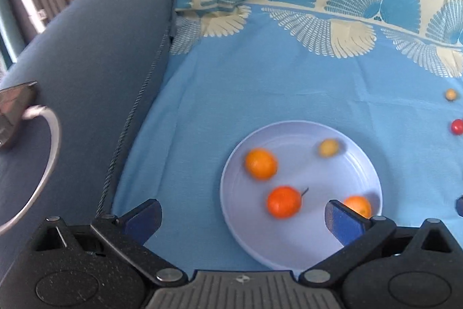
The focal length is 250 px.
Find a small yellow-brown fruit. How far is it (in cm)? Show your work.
Pixel: (329, 147)
Opposite edges: (317, 148), (340, 148)
Size in pixels = 340 − 317 = 23 px
Physical size ≈ 3.1 cm
Distance from the camera = focal length × physical size / size in pixels = 250 × 3.1 / 23 = 33.7 cm
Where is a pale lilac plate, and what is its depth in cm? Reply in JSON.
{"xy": [319, 240], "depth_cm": 26.1}
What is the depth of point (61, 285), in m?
0.045
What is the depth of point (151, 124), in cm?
34.0
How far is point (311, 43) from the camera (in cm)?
45.6
